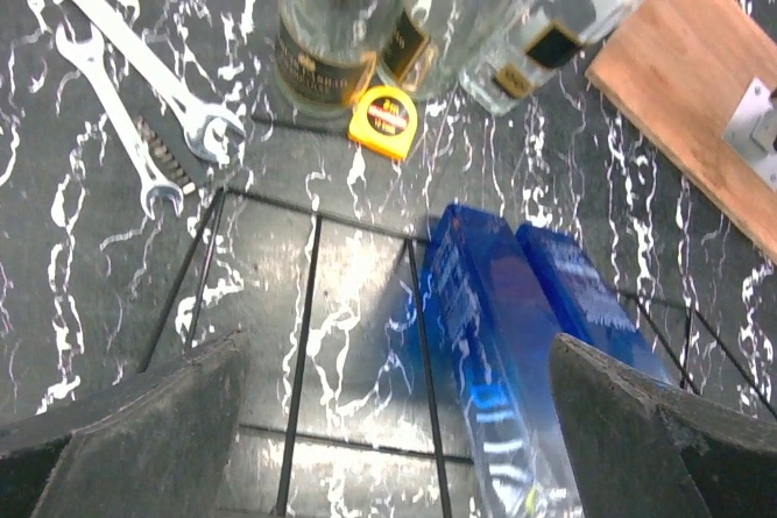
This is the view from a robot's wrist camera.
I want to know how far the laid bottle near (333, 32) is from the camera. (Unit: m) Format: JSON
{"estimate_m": 0.326}
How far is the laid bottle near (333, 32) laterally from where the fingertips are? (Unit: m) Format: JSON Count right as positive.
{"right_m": -0.044}
